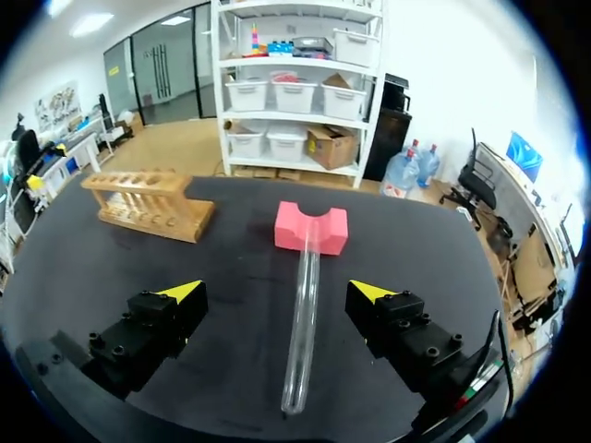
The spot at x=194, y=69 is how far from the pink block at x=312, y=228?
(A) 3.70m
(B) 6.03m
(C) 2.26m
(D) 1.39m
(A) 3.70m
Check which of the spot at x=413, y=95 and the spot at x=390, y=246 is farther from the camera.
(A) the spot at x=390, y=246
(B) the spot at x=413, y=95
(B) the spot at x=413, y=95
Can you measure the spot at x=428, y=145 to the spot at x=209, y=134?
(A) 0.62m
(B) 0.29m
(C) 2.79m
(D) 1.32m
(C) 2.79m
